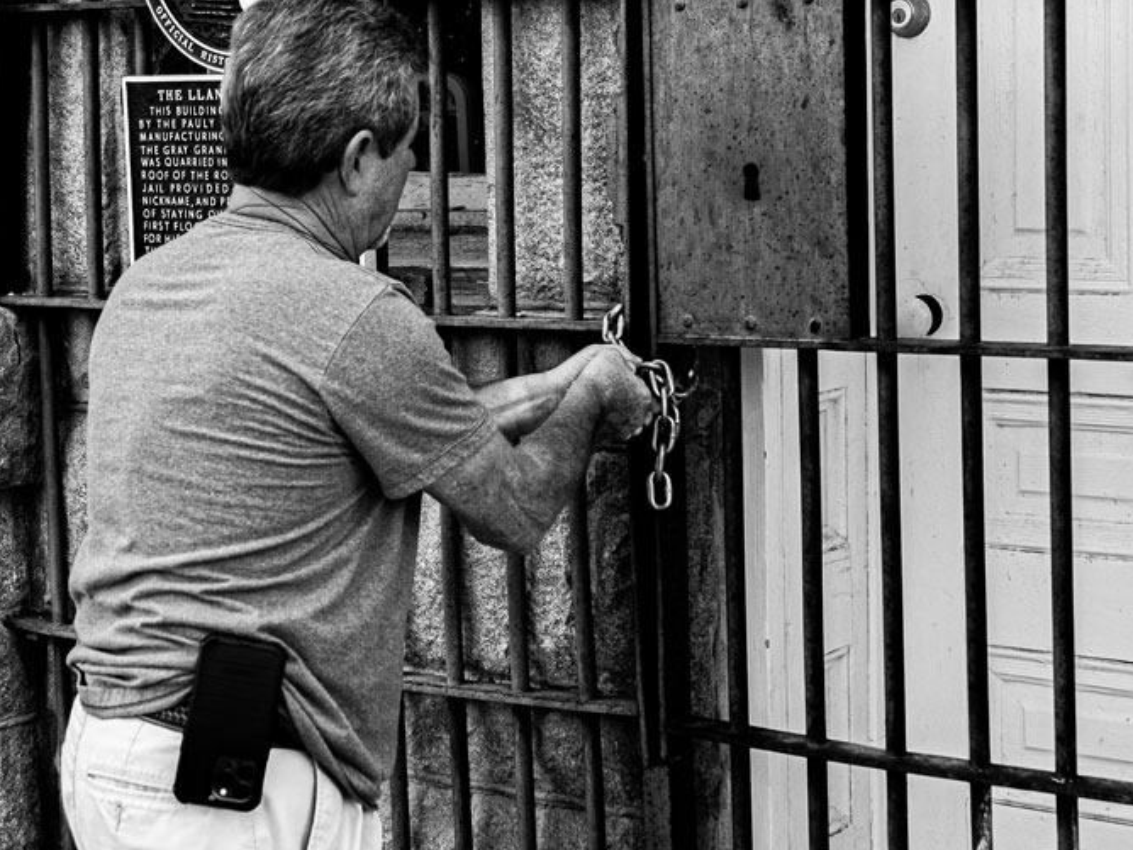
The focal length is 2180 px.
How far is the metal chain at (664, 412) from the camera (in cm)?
321.5
